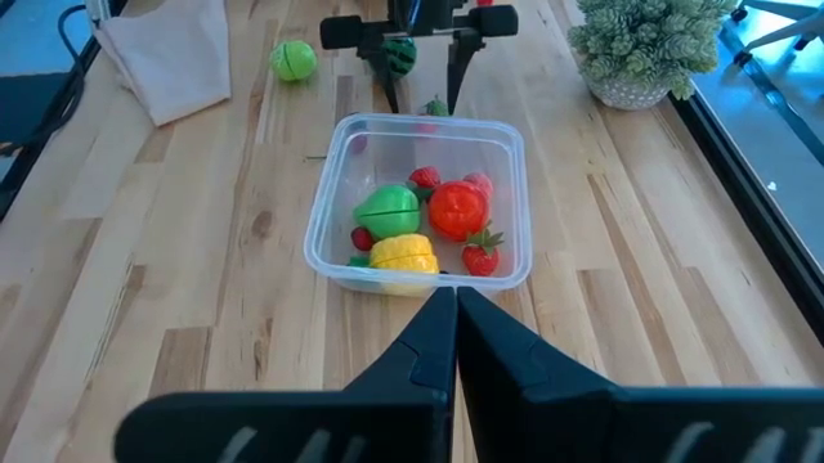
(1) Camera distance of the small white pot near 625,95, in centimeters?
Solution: 46.4 cm
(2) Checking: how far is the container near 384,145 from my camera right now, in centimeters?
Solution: 40.6 cm
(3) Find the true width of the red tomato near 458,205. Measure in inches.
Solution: 2.1 in
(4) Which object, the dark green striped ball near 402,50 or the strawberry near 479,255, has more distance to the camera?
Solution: the dark green striped ball
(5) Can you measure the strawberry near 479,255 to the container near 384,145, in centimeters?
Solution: 14.1 cm
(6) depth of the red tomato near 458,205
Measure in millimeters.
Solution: 364 mm
